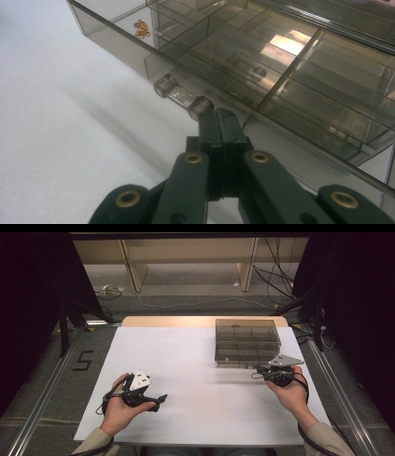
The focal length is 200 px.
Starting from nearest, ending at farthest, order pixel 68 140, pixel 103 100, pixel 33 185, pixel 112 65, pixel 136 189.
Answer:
1. pixel 136 189
2. pixel 33 185
3. pixel 68 140
4. pixel 103 100
5. pixel 112 65

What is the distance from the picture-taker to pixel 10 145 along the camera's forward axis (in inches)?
6.86

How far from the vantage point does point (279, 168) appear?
0.065 m

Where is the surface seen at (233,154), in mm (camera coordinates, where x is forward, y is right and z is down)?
(78, 14, 16)

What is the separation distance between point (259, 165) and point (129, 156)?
0.448 feet

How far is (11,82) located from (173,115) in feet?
0.590

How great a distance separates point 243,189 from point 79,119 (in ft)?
0.583

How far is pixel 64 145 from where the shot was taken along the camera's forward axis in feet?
0.580

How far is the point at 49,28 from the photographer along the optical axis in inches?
11.02

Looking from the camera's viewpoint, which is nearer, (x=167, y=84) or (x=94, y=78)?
(x=167, y=84)

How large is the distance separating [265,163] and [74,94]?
0.697 feet

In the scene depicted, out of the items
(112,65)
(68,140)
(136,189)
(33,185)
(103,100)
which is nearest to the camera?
(136,189)

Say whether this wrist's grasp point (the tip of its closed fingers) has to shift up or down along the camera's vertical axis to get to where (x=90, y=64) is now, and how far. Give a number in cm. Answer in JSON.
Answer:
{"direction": "up", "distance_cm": 6.6}

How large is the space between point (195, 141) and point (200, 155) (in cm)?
1.5

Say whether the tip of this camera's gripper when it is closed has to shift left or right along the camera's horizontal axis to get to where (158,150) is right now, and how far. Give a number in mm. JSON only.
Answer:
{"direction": "left", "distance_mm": 44}

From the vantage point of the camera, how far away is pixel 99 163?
170 mm

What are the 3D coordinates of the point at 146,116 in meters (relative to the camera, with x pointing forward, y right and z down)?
(0.202, -0.050, 0.003)

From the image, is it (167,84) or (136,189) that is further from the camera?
(167,84)

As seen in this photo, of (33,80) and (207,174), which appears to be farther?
(33,80)

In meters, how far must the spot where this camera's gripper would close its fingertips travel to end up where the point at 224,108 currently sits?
0.016

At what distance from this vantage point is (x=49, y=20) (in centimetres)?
29.2

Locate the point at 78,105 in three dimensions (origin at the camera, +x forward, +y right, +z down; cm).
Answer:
(20.4, -12.0, -0.7)

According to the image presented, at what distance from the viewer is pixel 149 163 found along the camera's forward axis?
6.82 inches

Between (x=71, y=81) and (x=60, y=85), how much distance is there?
0.012 metres

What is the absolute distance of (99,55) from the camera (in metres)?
0.252

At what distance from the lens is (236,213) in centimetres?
15.2

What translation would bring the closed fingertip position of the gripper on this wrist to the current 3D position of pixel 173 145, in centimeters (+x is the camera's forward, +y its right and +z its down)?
(7.2, -3.0, 2.1)
